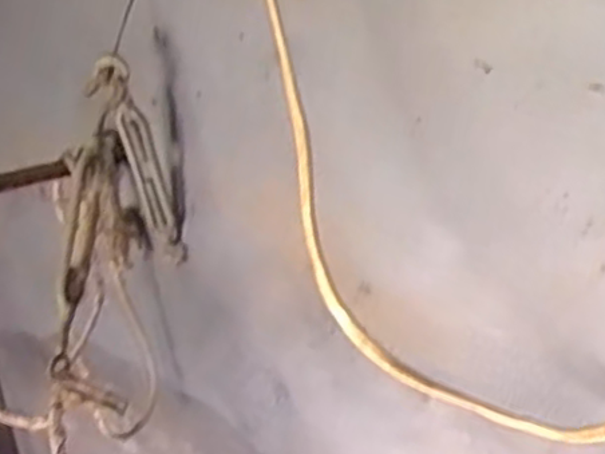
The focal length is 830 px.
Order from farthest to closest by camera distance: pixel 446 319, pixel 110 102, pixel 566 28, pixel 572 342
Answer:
pixel 110 102 > pixel 446 319 > pixel 572 342 > pixel 566 28

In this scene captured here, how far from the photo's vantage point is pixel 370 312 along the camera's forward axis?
29.70 inches

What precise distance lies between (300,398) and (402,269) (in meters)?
0.260

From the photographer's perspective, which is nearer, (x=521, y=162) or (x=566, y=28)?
(x=566, y=28)

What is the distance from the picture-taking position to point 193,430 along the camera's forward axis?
119.4cm

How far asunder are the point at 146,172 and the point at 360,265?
30.2 centimetres

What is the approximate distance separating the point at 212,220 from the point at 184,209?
0.045 metres

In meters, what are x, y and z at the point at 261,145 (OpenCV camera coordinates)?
(-0.041, -0.082, 0.844)

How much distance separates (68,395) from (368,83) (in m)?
0.456

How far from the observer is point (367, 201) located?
73.2 cm

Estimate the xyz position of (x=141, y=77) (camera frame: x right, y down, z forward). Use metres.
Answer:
(-0.168, -0.156, 0.877)

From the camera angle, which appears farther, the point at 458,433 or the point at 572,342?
the point at 458,433

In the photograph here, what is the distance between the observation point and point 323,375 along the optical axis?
33.11 inches

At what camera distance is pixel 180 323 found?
1.064 m

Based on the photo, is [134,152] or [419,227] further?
[134,152]

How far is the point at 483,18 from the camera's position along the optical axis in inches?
22.39

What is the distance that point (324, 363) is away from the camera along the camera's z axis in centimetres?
82.5

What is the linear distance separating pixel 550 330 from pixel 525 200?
96 mm

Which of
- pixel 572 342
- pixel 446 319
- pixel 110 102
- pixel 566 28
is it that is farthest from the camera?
pixel 110 102

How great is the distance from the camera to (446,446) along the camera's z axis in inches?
28.19

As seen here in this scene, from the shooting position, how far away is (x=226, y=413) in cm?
105.0

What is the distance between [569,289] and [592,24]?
0.179 metres

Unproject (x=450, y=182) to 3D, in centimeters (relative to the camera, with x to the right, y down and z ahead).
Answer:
(11.6, -3.5, 64.7)
